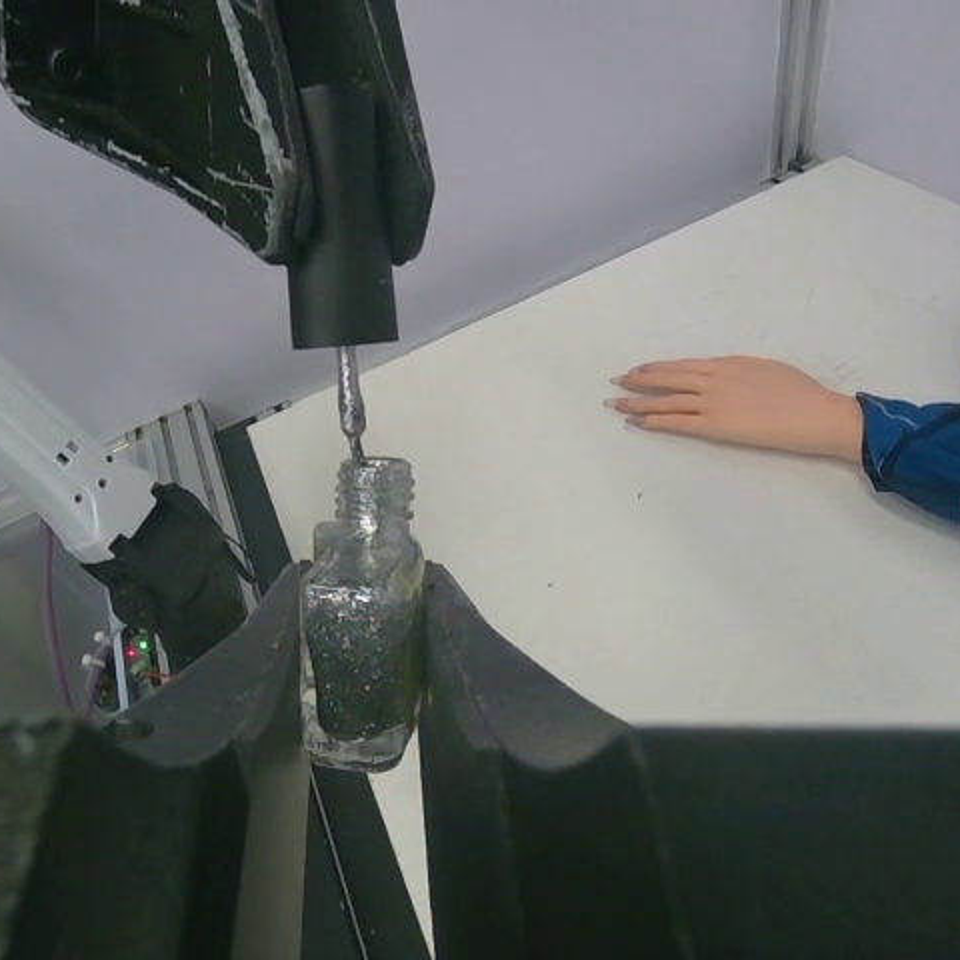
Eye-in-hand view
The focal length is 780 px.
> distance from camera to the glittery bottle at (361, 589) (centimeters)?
About 11 centimeters.
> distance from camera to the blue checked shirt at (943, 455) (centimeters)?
About 49 centimeters.
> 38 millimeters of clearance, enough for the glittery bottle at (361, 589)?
yep
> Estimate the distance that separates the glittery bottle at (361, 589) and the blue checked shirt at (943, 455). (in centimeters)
Best guess: 53 centimeters.
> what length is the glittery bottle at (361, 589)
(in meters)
That's around 0.05 meters.
